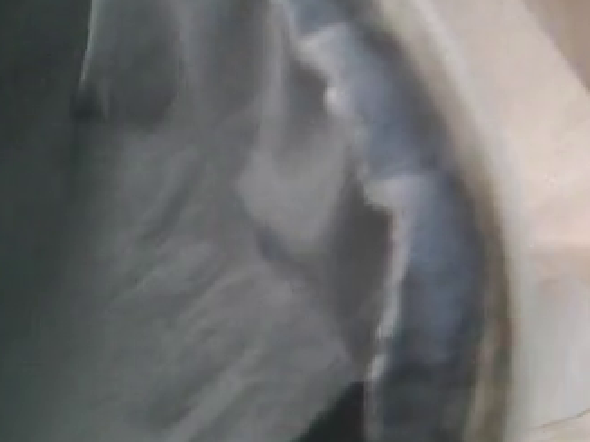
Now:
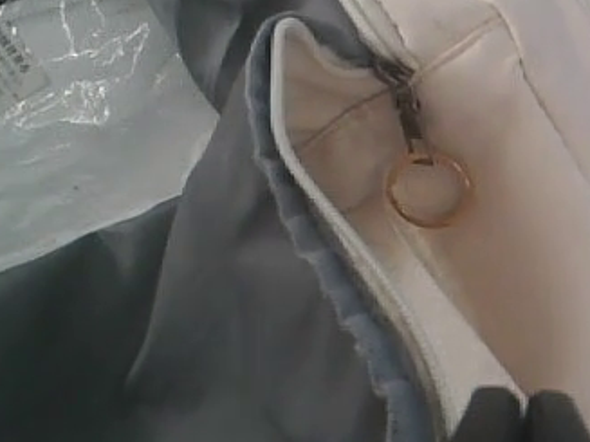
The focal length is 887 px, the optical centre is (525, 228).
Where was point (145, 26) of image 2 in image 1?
out of view
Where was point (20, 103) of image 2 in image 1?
out of view
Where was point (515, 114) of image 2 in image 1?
out of view
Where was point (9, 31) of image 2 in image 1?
out of view
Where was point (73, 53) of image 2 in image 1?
out of view
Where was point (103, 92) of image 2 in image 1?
out of view
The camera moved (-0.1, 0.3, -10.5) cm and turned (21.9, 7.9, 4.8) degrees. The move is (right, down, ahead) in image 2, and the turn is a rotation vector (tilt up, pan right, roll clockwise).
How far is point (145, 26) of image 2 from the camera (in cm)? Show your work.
Same point in image 1: out of view, so can't triangulate
Estimated depth ≈ 44.3 cm
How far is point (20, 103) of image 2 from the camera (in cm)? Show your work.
Same point in image 1: out of view, so can't triangulate
Estimated depth ≈ 42.4 cm
